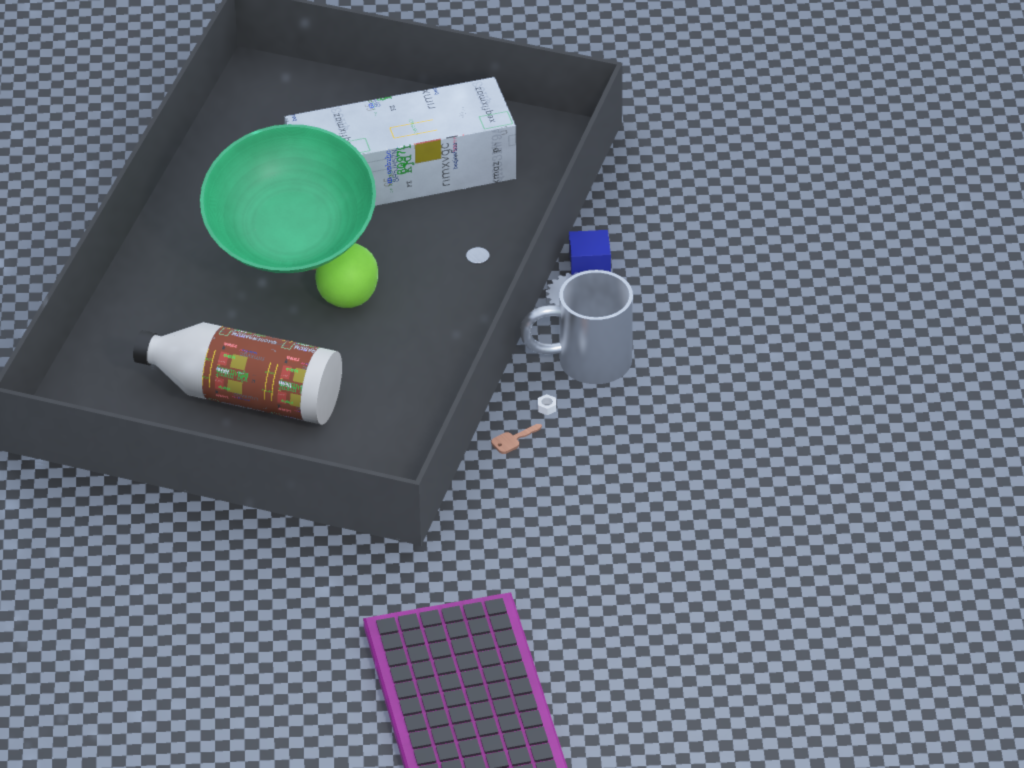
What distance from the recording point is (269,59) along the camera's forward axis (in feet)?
14.121

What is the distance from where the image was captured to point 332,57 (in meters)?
4.290

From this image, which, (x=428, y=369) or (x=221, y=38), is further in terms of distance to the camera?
(x=221, y=38)

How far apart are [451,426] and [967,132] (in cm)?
68.2

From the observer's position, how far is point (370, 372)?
3.977 metres

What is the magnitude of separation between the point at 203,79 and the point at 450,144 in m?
0.279

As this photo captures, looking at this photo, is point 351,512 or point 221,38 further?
point 221,38

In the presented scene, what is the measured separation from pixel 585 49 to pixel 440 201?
269mm

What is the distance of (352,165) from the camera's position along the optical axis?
403.4cm

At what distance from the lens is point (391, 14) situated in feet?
14.298

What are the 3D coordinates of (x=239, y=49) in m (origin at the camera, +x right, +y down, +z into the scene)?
(-0.269, -0.330, 4.316)

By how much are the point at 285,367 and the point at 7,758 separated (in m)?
0.463

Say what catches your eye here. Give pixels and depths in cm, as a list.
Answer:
- bowl (288,198): 405.1 cm
- block (589,251): 406.3 cm

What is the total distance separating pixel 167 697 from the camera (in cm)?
369.5

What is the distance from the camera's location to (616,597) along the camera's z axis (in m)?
3.773

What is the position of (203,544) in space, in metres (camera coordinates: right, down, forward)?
(-0.270, 0.140, 3.825)

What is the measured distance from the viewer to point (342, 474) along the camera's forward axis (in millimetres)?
3791
